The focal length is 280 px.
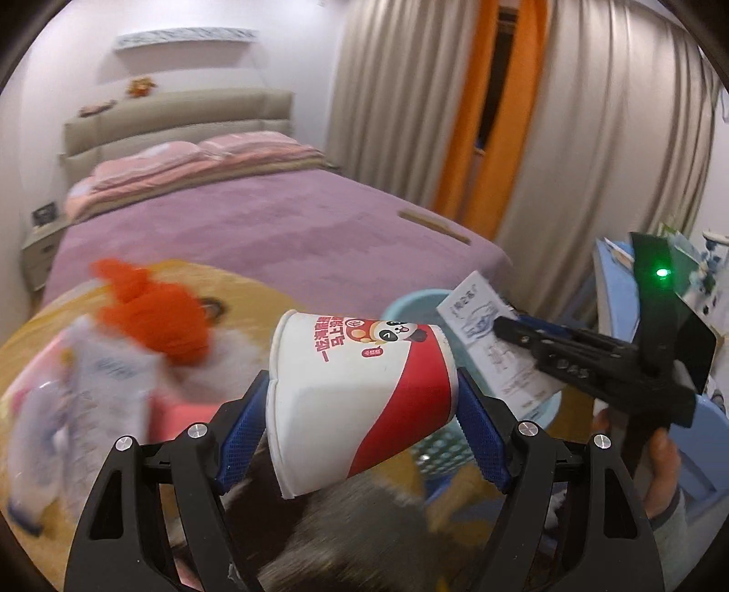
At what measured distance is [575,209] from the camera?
127.4cm

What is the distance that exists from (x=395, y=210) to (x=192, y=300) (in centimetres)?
122.6

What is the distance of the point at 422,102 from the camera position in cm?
166.9

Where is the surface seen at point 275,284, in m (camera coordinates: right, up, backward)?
(-0.225, 0.042, -0.681)

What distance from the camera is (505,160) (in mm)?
1487

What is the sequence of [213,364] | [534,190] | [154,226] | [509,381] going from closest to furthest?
[509,381]
[213,364]
[154,226]
[534,190]

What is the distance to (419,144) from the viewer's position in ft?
5.950

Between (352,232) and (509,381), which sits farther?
(352,232)

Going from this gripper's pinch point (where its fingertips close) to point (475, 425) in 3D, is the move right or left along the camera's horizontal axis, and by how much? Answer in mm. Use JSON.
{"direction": "right", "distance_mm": 39}

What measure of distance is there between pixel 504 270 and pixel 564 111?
110.8 cm

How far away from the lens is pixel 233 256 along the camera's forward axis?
2.480 feet

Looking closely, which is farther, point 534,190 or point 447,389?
point 534,190

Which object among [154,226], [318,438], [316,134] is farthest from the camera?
[316,134]

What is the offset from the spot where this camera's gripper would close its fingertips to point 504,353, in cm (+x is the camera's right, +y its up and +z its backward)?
(10.9, -0.6, -6.8)

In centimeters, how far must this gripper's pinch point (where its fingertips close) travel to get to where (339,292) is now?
57.6

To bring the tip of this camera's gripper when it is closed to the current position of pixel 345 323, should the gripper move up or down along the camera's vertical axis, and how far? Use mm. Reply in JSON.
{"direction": "up", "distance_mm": 25}

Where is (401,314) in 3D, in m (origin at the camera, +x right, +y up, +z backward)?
(0.054, -0.019, -0.415)

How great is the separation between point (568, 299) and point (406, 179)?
1490mm

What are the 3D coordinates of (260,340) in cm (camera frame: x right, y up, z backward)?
(-10.8, -4.0, -27.3)

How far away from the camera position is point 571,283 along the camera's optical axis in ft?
4.758

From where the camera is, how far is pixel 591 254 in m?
1.278

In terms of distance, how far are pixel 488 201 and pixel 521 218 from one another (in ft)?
0.838

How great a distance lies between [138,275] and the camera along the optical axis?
0.163 metres

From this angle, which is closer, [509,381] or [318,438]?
[318,438]

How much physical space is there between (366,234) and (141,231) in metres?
0.900

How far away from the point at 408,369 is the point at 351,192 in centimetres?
149.0

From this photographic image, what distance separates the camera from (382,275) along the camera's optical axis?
799 millimetres
